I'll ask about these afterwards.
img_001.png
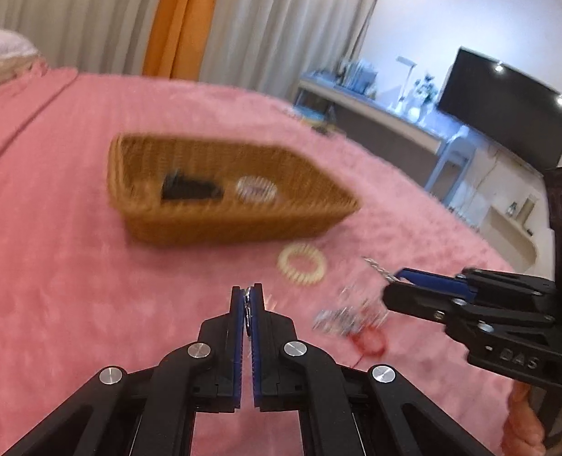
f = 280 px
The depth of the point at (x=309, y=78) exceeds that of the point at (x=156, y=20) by 2 feet.
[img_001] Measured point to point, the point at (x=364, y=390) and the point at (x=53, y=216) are 1 foot apart.
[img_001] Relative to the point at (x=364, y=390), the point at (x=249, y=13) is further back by 5 feet.
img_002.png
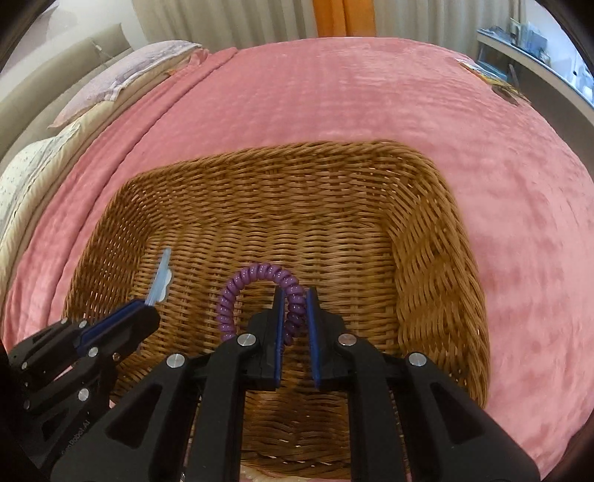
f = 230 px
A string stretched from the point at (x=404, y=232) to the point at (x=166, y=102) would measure 2 feet.
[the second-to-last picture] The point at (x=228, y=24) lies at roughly 5 feet from the camera.
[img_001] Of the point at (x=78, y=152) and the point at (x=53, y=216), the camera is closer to the point at (x=53, y=216).
